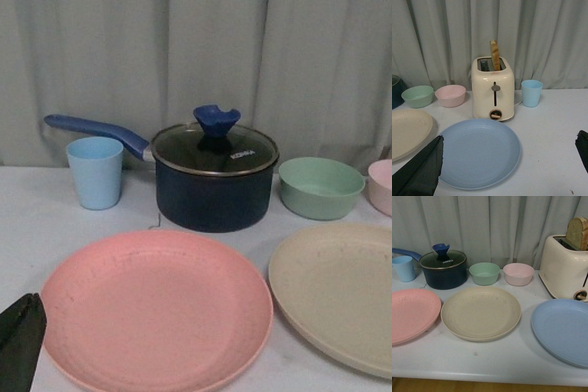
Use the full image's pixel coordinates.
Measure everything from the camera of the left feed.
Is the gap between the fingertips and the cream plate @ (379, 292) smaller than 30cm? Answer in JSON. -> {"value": false}
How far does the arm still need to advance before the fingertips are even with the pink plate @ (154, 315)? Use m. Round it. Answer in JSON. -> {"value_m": 0.26}
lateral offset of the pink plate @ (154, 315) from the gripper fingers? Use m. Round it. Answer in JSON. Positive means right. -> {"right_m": -0.03}
